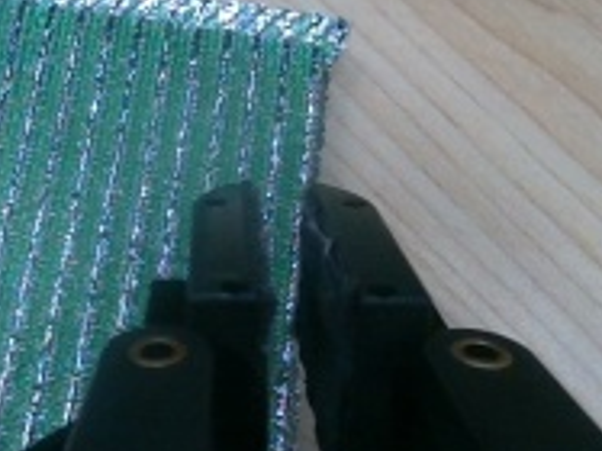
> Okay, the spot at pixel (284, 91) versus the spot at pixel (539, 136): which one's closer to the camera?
The spot at pixel (284, 91).
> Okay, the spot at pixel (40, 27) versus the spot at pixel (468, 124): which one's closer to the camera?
The spot at pixel (40, 27).
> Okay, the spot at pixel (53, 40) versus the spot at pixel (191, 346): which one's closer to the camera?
The spot at pixel (191, 346).
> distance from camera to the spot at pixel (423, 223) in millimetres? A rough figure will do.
158 millimetres.
